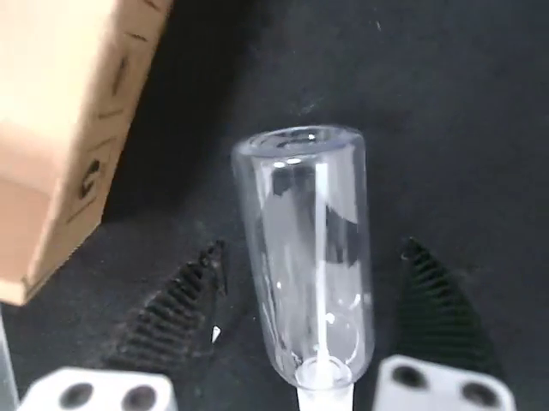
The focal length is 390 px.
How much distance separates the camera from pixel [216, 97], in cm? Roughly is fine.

13

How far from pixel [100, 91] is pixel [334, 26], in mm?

79

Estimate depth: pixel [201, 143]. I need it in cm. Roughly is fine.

14

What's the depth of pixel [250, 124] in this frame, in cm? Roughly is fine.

14

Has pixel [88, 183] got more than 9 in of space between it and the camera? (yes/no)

no

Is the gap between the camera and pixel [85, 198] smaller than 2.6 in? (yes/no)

no

